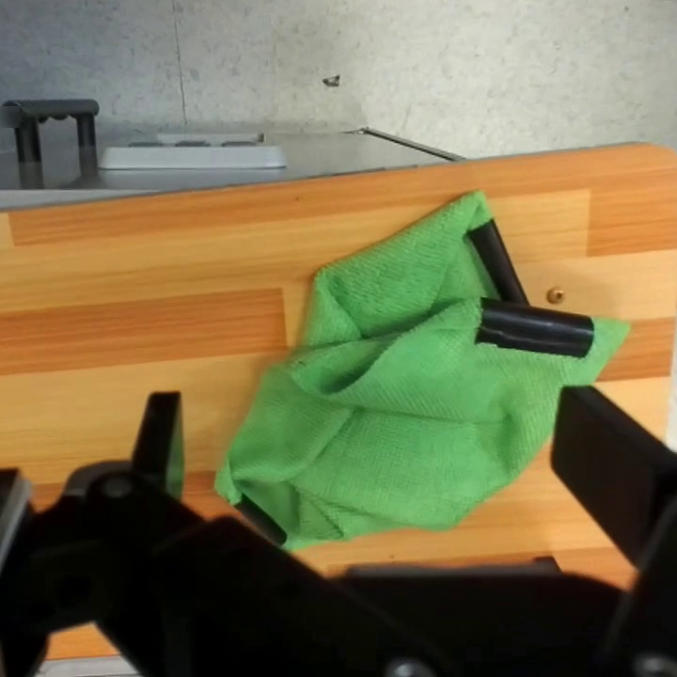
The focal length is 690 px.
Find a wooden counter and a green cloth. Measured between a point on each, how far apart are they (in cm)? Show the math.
Wooden counter: at (49, 415), depth ≈ 34.4 cm
Green cloth: at (406, 424), depth ≈ 31.6 cm
Difference across the image ≈ 17.2 cm
Depth difference = 34.4 - 31.6 = 2.8 cm
Straight-line distance = √(difference across the image² + depth difference²) = √(17.2² + 2.8²) = 17.4 cm
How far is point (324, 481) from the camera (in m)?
0.318
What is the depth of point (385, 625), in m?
0.075
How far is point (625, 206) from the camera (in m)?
0.312
